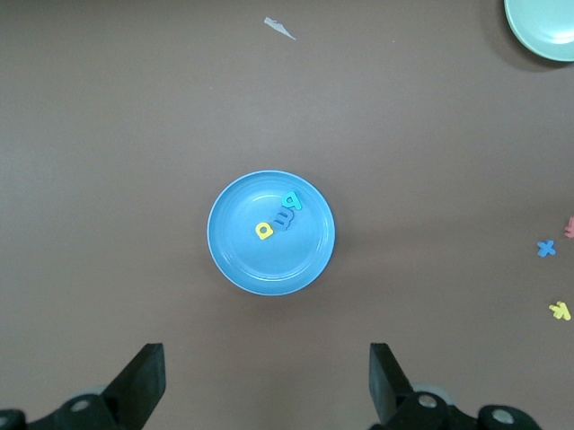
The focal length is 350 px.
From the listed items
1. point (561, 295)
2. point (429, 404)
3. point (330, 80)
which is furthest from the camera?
point (561, 295)

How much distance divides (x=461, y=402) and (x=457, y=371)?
0.059 m

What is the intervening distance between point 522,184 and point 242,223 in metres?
0.450

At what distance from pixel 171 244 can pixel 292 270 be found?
0.202 m

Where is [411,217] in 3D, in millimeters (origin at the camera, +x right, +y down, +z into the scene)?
(201, 4, 557)

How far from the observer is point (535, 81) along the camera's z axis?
53.2cm

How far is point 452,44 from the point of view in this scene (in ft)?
1.729

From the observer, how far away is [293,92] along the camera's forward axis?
53.7 cm

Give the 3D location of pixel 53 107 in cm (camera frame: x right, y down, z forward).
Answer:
(-36.5, -16.9, 54.5)

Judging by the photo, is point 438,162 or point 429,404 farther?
point 438,162

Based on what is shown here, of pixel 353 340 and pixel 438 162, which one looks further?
pixel 353 340

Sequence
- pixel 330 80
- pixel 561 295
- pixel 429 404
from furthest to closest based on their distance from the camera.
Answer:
1. pixel 561 295
2. pixel 330 80
3. pixel 429 404

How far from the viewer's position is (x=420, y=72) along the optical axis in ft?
1.744

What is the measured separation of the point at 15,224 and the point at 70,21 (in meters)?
0.333

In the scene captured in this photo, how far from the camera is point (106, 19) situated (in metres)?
0.529

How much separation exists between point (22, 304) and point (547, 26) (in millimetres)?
946

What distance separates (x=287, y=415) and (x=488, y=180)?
20.39 inches

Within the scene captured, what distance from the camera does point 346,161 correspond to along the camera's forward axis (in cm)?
54.8

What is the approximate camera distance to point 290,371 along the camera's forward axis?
0.590 metres

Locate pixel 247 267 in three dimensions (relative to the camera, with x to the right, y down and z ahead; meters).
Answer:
(-0.063, 0.085, 0.561)

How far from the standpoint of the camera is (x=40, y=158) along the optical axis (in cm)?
55.4

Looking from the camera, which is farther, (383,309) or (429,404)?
(383,309)

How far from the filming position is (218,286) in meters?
0.575
